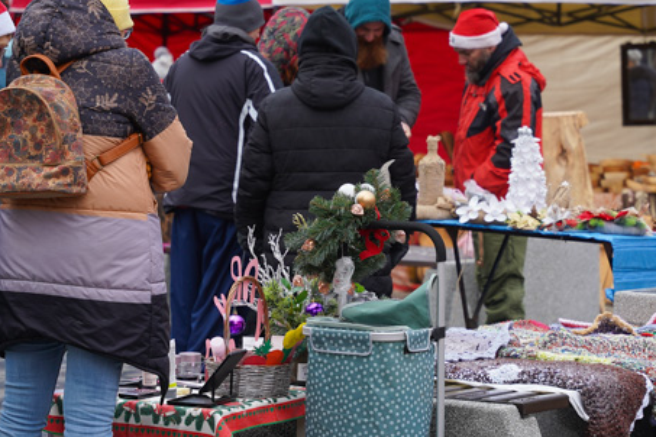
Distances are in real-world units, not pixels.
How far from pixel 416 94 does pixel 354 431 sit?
4367mm

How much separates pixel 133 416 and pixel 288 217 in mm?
1457

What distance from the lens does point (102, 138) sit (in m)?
4.46

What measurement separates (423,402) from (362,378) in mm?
222

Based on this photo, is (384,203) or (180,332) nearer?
(384,203)

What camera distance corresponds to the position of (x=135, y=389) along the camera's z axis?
525cm

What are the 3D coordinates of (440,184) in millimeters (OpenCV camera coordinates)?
(628, -189, 8912)

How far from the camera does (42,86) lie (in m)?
4.35

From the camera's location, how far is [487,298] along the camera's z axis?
9330 millimetres

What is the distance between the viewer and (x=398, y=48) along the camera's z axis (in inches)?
344

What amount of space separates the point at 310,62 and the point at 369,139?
14.4 inches

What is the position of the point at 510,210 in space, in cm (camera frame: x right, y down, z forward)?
(92, -4, 805)

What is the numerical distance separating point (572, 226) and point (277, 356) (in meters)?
3.12

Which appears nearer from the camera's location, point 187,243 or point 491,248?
point 187,243

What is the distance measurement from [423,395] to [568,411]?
3.12 feet

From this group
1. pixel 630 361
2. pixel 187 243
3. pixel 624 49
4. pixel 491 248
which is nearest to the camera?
pixel 630 361

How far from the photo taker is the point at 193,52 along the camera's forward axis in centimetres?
736

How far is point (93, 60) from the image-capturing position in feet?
14.9

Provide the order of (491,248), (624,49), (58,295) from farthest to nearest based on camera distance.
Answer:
(624,49), (491,248), (58,295)

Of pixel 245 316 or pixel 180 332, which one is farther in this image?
pixel 180 332

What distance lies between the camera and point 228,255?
289 inches

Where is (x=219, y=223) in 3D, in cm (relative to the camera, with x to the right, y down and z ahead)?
(-49, 2, 730)

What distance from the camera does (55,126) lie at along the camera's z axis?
427 centimetres
